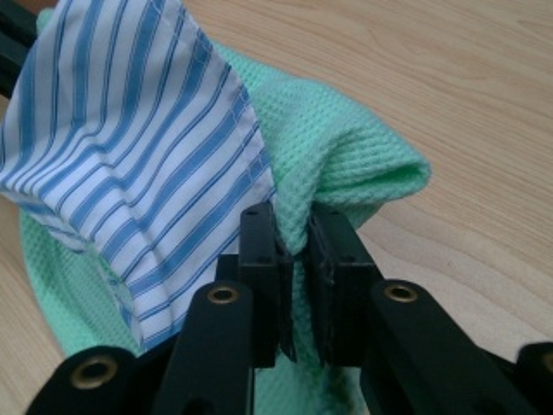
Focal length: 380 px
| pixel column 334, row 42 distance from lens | 24.3 cm |
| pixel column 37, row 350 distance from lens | 15.1 cm |
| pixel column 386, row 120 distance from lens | 20.8 cm |
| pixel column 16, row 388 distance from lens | 14.4 cm |
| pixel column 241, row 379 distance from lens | 4.9 cm |
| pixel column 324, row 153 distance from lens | 9.4 cm |
